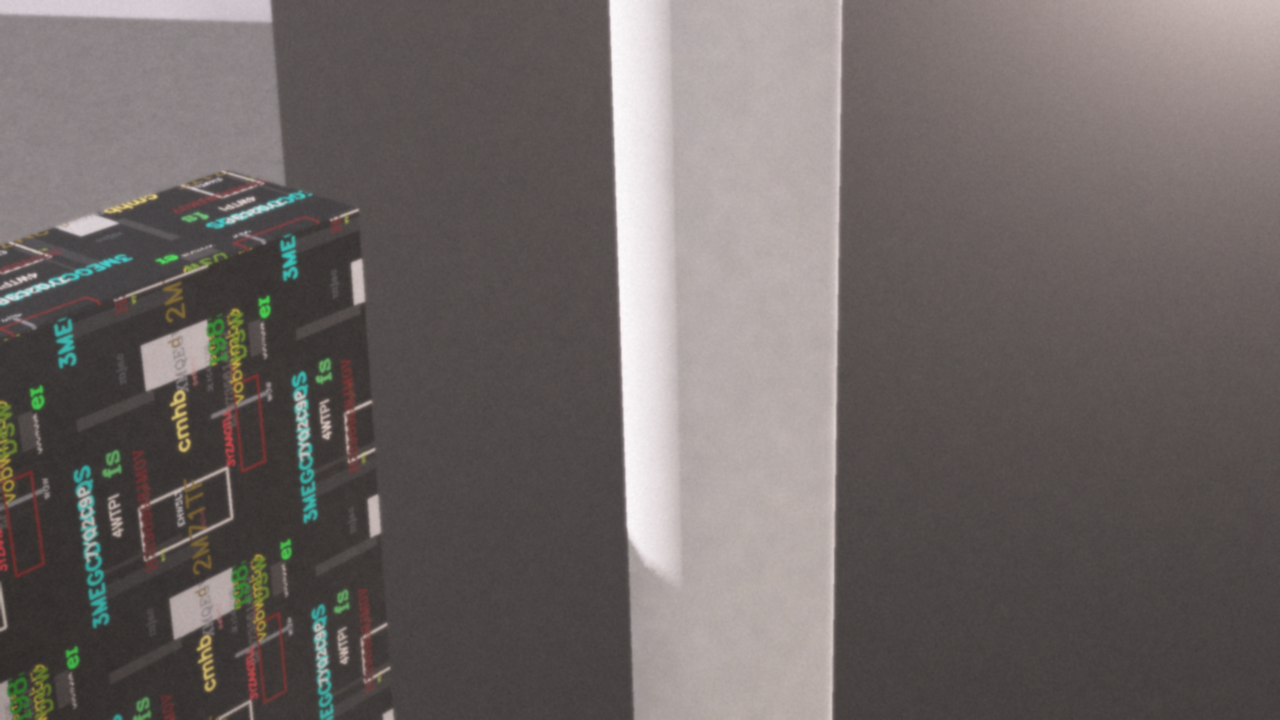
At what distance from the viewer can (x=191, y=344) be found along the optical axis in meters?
0.584

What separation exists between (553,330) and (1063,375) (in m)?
0.242

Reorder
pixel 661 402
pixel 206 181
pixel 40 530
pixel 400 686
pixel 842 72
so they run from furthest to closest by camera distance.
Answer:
pixel 400 686 → pixel 842 72 → pixel 206 181 → pixel 40 530 → pixel 661 402

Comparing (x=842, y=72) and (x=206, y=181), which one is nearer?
(x=206, y=181)

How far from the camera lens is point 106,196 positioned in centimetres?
411.2

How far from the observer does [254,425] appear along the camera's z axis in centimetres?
61.0

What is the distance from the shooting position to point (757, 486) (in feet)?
1.576

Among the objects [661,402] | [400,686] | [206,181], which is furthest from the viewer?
[400,686]

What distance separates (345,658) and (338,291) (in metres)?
0.118

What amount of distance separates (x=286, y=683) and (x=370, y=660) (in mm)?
35

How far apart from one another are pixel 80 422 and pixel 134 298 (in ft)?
0.114

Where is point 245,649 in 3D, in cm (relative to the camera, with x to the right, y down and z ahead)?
(-11.3, 8.3, 62.9)

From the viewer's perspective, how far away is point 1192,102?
95.6 cm

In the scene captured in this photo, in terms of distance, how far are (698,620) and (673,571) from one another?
13 millimetres

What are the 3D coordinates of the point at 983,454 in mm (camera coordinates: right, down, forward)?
(163, 45, 1039)

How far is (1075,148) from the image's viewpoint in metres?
0.972

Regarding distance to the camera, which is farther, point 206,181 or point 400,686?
point 400,686

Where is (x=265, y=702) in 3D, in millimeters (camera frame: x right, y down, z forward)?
(-110, 100, 641)

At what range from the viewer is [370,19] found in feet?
3.290

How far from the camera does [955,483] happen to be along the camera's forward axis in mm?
1047

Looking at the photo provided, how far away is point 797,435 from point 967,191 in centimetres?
53.0

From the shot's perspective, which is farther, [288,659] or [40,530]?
[288,659]

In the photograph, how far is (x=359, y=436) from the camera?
2.114ft
